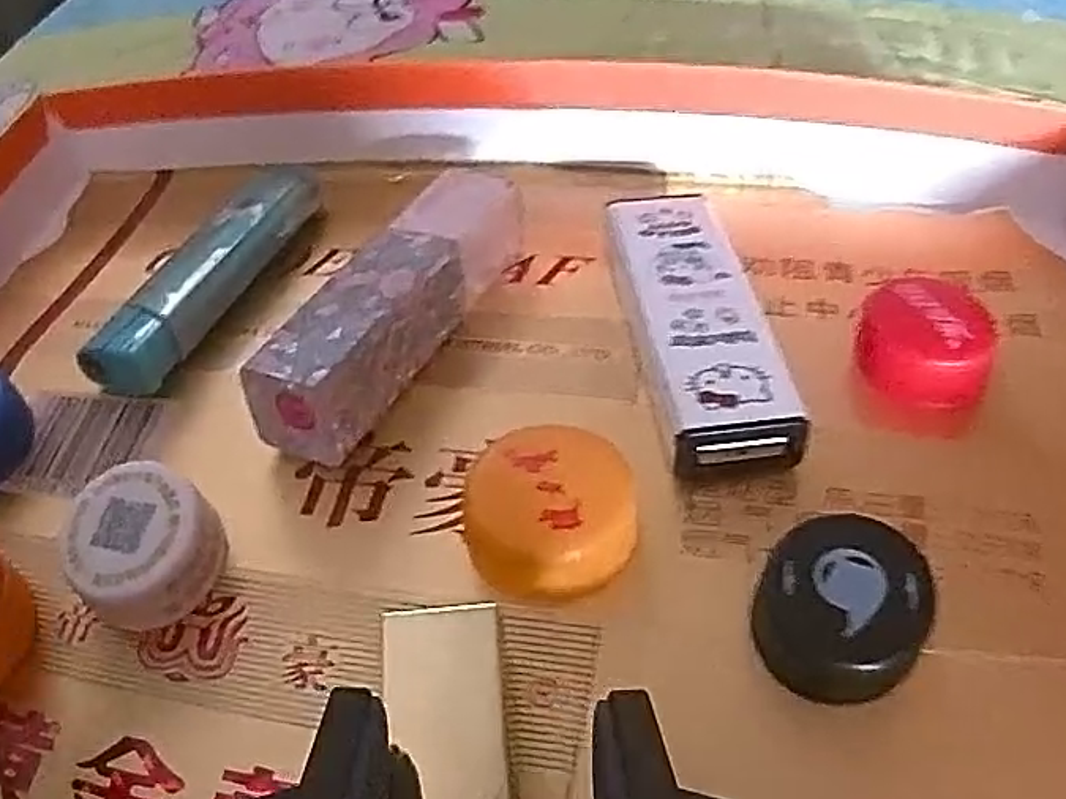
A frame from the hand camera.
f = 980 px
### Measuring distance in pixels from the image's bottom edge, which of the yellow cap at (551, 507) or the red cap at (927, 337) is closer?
The yellow cap

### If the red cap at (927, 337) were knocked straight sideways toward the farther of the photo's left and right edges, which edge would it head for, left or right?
Left

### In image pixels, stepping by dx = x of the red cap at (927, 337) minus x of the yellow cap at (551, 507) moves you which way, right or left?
Right

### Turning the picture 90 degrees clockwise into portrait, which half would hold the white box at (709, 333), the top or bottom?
Bottom

